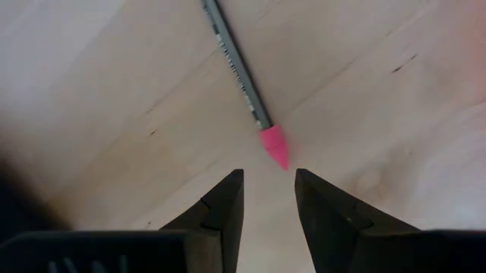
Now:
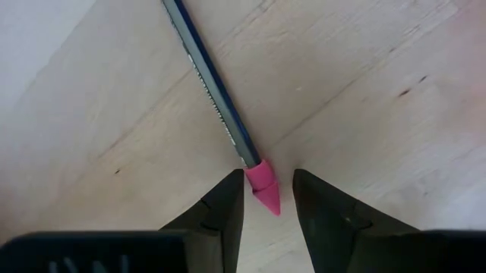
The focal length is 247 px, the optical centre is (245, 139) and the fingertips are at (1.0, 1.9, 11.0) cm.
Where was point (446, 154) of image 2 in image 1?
[424, 122]
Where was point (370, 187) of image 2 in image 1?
[364, 149]
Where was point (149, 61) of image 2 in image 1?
[186, 38]
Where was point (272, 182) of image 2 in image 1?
[282, 143]
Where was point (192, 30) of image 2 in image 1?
[222, 12]
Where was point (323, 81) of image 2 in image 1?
[328, 61]
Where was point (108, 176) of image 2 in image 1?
[145, 136]
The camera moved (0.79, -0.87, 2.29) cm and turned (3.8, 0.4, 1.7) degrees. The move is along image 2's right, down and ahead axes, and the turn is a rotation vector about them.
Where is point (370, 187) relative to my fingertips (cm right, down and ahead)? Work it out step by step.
Match in image 1: (364, 149)
Lens distortion: small
With the camera's turn undone = (364, 149) rotated by (-3.8, -0.4, -1.7) degrees = (363, 162)
Parallax in y = 162 - 187 = -25 px
Pixels from centre = 162 - 139 = 23 px
Depth = (focal length · move down - pixels from centre · move ahead) / parallax = (247 · (-0.87) - 23 · 2.29) / (-25) = (-214.89 - 52.67) / (-25) = -267.56 / (-25) = 10.7 cm
Right of the camera = (x - centre x) · depth / focal length = (370 - 245) · 10.7 / 247 = 5.4 cm
Down from the camera = (y - centre y) · depth / focal length = (187 - 139) · 10.7 / 247 = 2.1 cm
From the fingertips = (right, down, depth) - fingertips = (5.4, 2.1, 10.7) - (1.0, 1.9, 11.0) = (4.4, 0.2, -0.3) cm
If I closed now, would that point be between the fingertips? maybe
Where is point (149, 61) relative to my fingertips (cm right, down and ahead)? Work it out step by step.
Match in image 1: (186, 38)
Lens distortion: small
With the camera's turn undone = (186, 38) rotated by (-3.8, -0.4, -1.7) degrees = (183, 58)
Parallax in x = 183 - 149 = 34 px
Pixels from centre = 183 - 245 = -62 px
Depth = (focal length · move right - pixels from centre · move ahead) / parallax = (247 · 0.79 - (-62) · 2.29) / 34 = (195.13 - (-141.98)) / 34 = 337.11 / 34 = 9.9 cm
Right of the camera = (x - centre x) · depth / focal length = (149 - 245) · 9.9 / 247 = -3.8 cm
Down from the camera = (y - centre y) · depth / focal length = (61 - 139) · 9.9 / 247 = -3.1 cm
From the fingertips = (right, down, depth) - fingertips = (-3.8, -3.1, 9.9) - (1.0, 1.9, 11.0) = (-4.8, -5.0, -1.1) cm
If I closed now, would that point be between the fingertips? no
